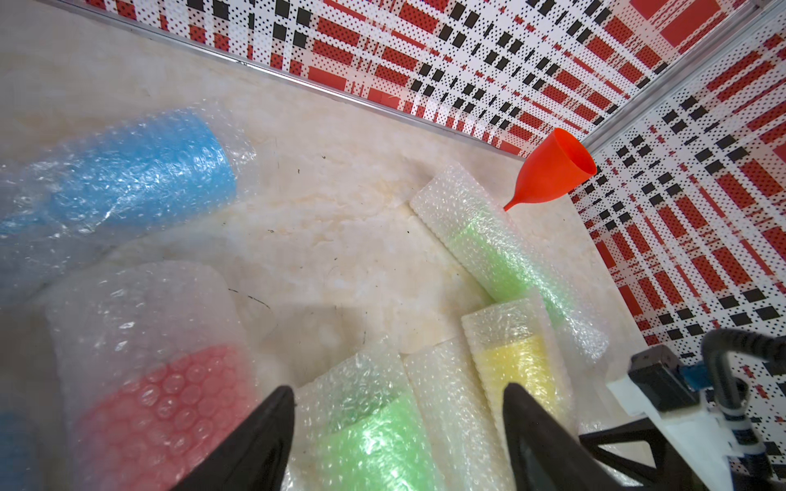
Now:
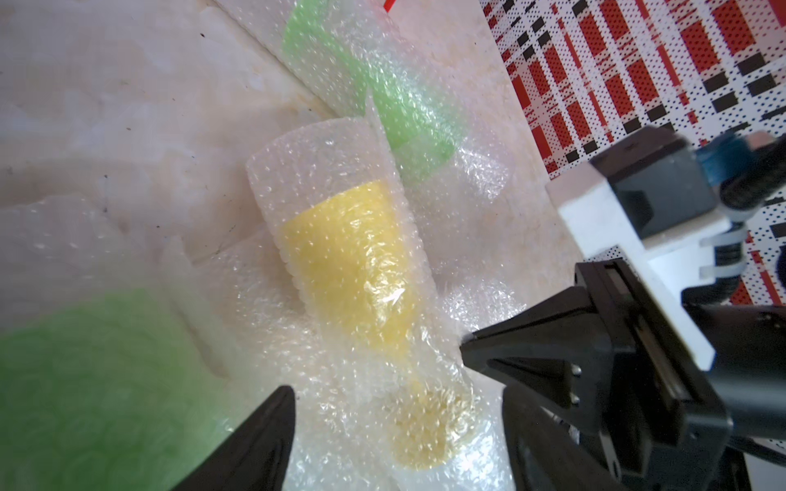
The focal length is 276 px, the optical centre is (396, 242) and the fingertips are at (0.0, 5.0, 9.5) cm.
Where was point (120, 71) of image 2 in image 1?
[375, 255]
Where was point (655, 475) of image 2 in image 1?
out of view
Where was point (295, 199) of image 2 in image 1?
[492, 341]
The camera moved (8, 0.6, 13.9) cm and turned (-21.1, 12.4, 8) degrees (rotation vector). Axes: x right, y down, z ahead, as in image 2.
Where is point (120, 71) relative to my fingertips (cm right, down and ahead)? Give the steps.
In image 1: (375, 255)
Lens distortion: small
Without the rotation = (375, 255) rotated by (21.1, -12.4, -8) degrees = (304, 156)
Parallax in x = 304 - 120 = 184 px
Pixels from centre = 304 - 396 = -92 px
Depth = (focal length * move right - pixels from centre * move ahead) / parallax = (276 * 8 - (-92) * 13.9) / 184 = (2208 - (-1278.8)) / 184 = 3486.8 / 184 = 18.9 cm
Right of the camera ~ -19.0 cm
Down from the camera ~ -11.0 cm
Offset = (right, down, depth) - fingertips = (-19.0, -11.0, 18.9) - (0.0, 5.0, 9.5) = (-19.0, -16.0, 9.4) cm
Between the fingers? no
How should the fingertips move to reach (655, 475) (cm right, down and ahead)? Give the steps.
In image 1: out of view, so can't triangulate
Estimated depth ~ 11.8 cm
Right of the camera ~ 11.1 cm
Down from the camera ~ 9.4 cm
Offset = (right, down, depth) - fingertips = (11.1, 9.4, 11.8) - (0.0, 5.0, 9.5) = (11.1, 4.4, 2.3) cm
Between the fingers? no
